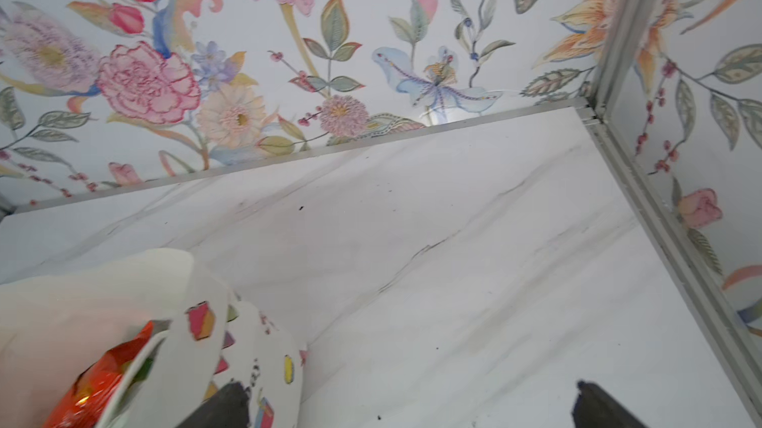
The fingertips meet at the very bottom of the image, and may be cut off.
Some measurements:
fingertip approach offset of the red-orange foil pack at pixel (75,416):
9 centimetres.
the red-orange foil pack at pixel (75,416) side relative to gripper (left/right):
Left.
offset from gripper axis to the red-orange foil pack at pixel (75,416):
Left 23 centimetres, down 15 centimetres.
